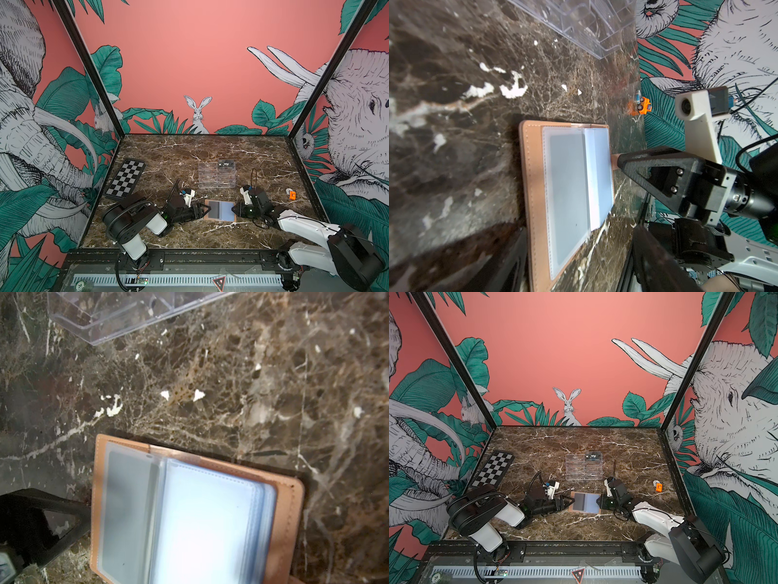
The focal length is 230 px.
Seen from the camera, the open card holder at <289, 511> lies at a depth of 93mm.
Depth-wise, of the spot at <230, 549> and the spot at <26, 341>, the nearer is the spot at <230, 549>.
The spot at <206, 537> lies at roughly 115mm from the camera.
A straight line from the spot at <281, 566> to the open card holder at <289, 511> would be 22mm long.
